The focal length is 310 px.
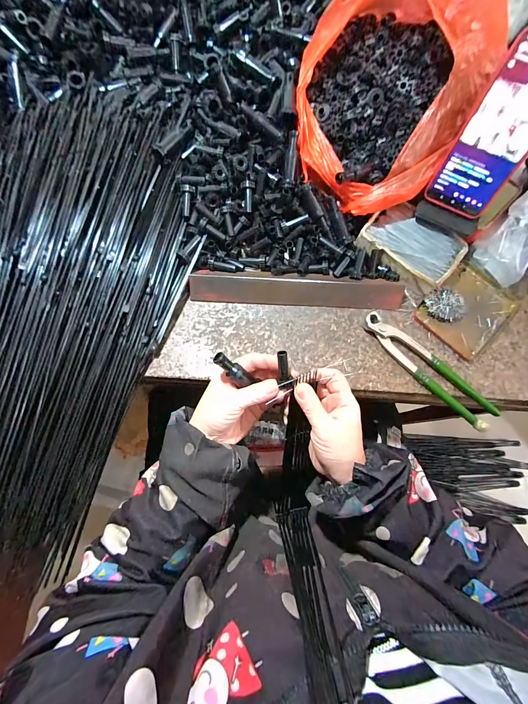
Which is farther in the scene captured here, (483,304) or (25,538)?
(483,304)

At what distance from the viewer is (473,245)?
1.457ft

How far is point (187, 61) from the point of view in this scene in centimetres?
50.7

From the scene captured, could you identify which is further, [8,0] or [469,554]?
[8,0]

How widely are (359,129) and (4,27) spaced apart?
51.8 centimetres

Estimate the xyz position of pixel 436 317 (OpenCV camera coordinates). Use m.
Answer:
(0.237, -0.047, 0.425)

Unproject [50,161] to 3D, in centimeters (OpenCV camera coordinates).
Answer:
(-27.9, -24.9, 40.7)

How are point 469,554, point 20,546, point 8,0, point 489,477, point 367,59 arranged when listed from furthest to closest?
point 489,477
point 8,0
point 367,59
point 20,546
point 469,554

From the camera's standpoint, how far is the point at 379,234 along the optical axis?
43.1 centimetres

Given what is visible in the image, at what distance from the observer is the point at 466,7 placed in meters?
0.330

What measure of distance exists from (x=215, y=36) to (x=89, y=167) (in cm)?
30.5

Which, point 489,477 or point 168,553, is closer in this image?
point 168,553

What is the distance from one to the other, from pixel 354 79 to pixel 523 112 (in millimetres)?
198

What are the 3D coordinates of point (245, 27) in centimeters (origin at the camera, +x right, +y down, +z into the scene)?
(-2.8, -50.2, 48.0)

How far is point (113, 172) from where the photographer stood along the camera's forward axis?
40.4cm

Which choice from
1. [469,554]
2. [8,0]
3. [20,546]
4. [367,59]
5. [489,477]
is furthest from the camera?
[489,477]

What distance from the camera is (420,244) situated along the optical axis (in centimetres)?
42.8

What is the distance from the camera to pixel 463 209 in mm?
401

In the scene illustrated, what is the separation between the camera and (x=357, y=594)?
241mm

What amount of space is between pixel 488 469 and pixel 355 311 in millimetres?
1055

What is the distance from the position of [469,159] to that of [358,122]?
0.141 meters

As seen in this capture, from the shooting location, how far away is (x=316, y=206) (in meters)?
0.414

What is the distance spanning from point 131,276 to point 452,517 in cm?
45.1
